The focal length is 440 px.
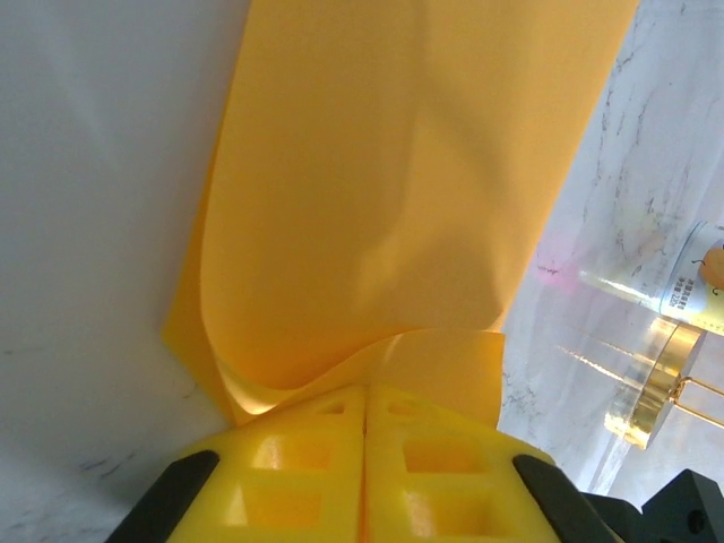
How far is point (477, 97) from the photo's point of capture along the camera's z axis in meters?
0.08

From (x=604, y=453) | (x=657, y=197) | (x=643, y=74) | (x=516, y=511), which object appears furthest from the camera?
(x=604, y=453)

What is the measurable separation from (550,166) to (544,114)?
0.02 metres

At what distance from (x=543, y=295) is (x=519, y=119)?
0.230 ft

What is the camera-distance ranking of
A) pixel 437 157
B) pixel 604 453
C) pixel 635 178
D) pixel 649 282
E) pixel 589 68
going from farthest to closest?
pixel 604 453 > pixel 649 282 > pixel 635 178 > pixel 589 68 > pixel 437 157

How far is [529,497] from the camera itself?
0.05 m

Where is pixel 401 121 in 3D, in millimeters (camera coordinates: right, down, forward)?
(7, -24, 71)

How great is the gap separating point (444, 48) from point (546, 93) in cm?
3.9

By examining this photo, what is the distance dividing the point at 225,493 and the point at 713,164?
0.33m

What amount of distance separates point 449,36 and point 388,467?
67 mm

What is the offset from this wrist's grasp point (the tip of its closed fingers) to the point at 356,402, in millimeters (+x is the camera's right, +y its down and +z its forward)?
(-2, -6, -15)

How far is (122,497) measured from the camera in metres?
0.06

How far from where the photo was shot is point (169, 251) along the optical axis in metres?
0.05

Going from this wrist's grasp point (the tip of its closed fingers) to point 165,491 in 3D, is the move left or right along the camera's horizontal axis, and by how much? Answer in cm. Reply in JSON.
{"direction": "left", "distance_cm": 2.5}

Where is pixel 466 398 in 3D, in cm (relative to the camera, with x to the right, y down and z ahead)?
(2.9, 3.5, 12.1)

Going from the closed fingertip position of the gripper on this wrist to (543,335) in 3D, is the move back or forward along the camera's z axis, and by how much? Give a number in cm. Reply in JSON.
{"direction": "forward", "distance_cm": 6.6}

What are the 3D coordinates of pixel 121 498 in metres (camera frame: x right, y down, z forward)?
(-0.033, 0.032, 0.060)

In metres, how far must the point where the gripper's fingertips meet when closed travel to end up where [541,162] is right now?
0.07

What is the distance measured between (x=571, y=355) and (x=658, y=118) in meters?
0.10

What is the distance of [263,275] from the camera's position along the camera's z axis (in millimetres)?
64

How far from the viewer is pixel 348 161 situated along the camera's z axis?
0.219 ft

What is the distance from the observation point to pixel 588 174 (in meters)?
0.14

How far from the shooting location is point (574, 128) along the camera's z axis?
0.378 ft

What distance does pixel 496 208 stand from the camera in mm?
101

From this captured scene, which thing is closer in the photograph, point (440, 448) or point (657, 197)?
point (440, 448)

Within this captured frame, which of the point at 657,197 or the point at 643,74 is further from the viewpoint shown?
the point at 657,197

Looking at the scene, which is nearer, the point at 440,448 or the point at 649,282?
the point at 440,448
